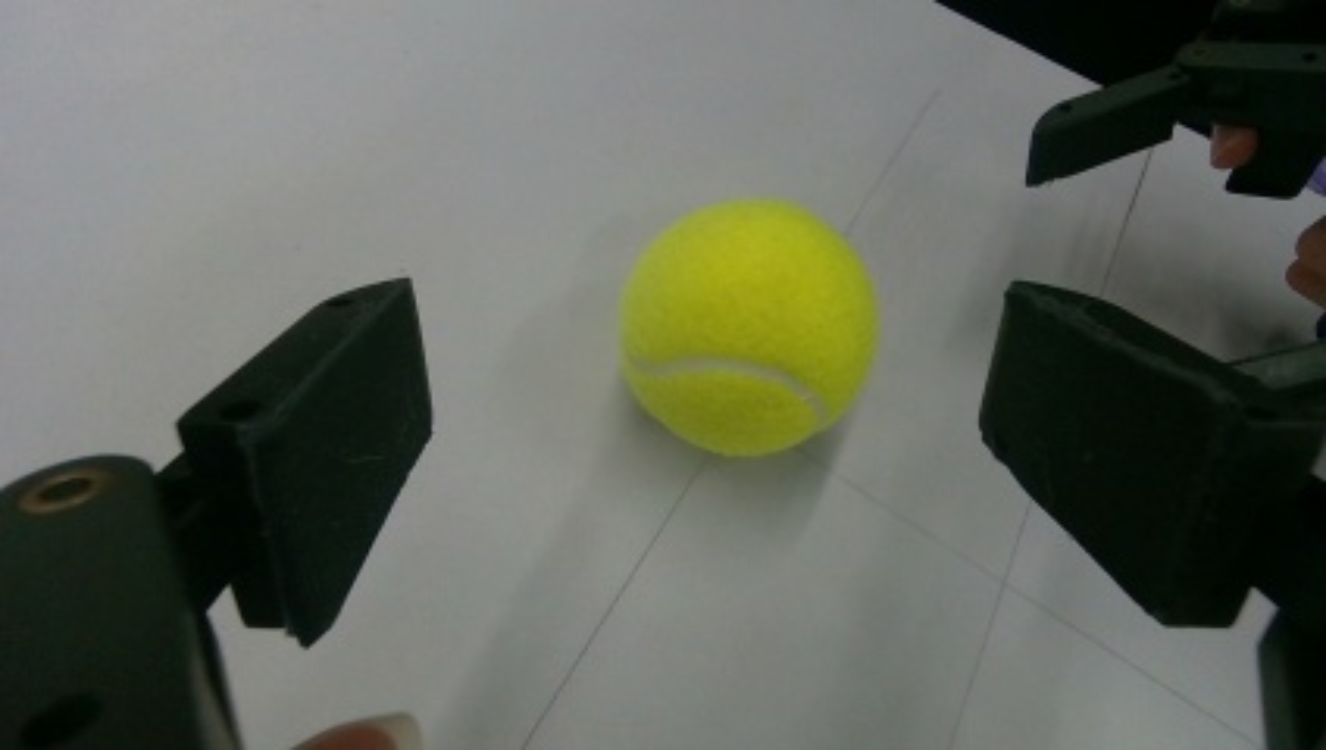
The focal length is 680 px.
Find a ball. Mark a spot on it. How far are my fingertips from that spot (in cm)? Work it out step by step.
Where the fingertips would meet: pixel (692, 346), depth ≈ 10.8 cm
Ball: pixel (749, 326), depth ≈ 14.9 cm
Ahead = object depth - fingertip depth = 14.9 - 10.8 = 4.1 cm
Right of the fingertips ≈ 1.4 cm
Down from the fingertips ≈ -0.6 cm
Distance = √(ahead² + right² + down²) = √(4.1² + 1.4² + (-0.6)²) = 4.4 cm
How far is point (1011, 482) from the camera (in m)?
0.213
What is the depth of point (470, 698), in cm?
15.8
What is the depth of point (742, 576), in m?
0.184
